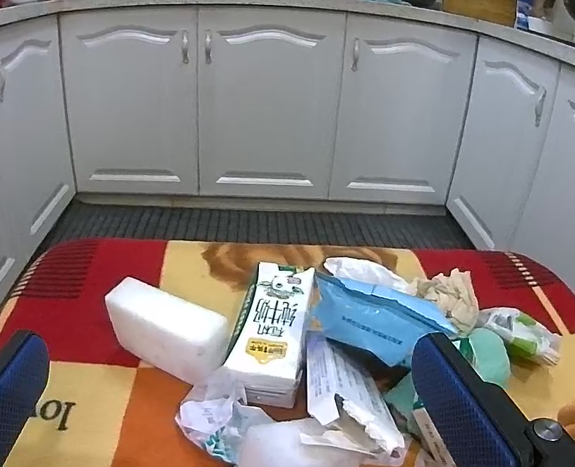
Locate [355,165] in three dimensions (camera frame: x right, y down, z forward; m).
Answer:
(0.239, -0.233, 1.478)

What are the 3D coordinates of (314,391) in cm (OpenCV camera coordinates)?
(1.6, 8.3, 21.8)

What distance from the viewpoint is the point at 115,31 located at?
1.152 m

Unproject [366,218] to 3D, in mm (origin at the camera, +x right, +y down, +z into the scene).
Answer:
(287, -54, 1558)

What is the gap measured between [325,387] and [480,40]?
139.1cm

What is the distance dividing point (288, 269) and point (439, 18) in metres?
1.203

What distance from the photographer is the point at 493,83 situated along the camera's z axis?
46.88 inches

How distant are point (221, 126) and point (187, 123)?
0.371ft

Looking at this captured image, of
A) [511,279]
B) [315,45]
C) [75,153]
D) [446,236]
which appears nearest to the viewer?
[511,279]

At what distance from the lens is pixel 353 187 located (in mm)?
1517

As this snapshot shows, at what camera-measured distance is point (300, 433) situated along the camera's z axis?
20.1cm

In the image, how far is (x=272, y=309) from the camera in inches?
12.18

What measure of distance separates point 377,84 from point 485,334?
1177 mm

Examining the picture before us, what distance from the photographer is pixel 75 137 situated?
132.8cm

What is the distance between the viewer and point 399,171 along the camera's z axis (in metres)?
1.504

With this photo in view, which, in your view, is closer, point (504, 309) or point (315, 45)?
point (504, 309)

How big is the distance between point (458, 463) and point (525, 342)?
0.253 metres

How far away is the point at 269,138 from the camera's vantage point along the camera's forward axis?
140.2cm

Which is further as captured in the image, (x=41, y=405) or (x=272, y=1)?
(x=272, y=1)

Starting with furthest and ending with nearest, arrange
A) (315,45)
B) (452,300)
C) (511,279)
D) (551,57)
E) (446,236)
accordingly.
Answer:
(446,236), (315,45), (551,57), (511,279), (452,300)

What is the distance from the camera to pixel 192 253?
423 mm

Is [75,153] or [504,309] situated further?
[75,153]

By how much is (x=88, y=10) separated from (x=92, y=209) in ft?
2.291
